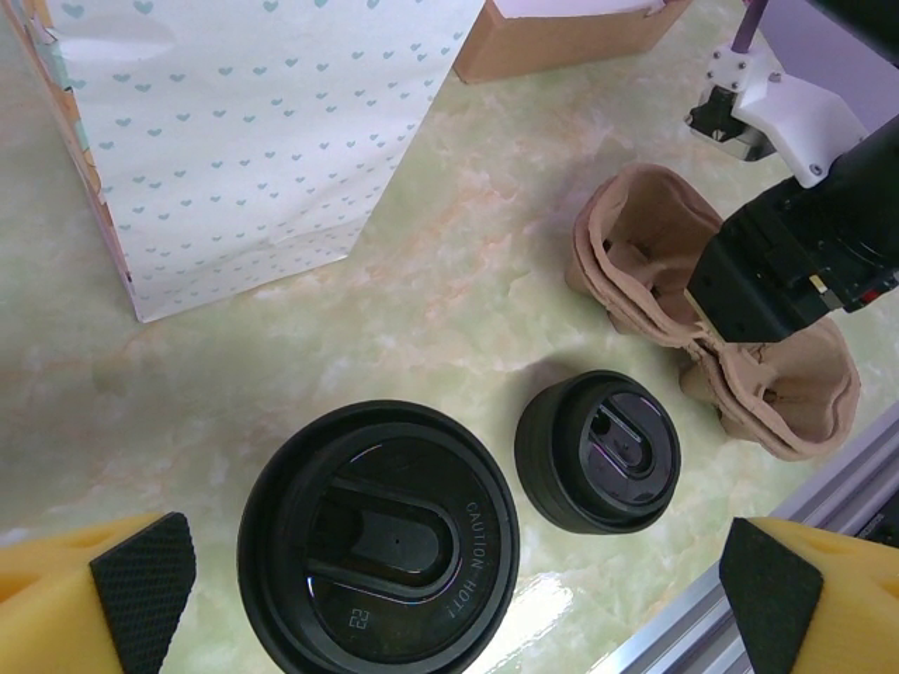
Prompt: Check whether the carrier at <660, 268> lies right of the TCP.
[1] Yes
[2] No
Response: 1

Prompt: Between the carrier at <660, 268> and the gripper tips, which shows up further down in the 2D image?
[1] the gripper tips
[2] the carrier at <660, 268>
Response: 1

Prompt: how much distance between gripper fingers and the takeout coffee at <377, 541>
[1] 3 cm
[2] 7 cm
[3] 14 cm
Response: 2

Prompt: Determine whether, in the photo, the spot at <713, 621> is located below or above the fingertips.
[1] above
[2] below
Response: 2

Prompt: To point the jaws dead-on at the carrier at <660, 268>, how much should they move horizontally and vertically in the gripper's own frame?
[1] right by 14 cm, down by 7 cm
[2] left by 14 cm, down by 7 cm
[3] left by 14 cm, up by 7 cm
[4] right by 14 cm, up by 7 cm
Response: 1

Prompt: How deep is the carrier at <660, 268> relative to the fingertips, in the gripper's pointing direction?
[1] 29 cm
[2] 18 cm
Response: 1

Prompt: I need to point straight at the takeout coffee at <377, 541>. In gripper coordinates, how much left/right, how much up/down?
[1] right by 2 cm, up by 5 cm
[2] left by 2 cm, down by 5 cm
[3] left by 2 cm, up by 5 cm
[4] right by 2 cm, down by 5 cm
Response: 2

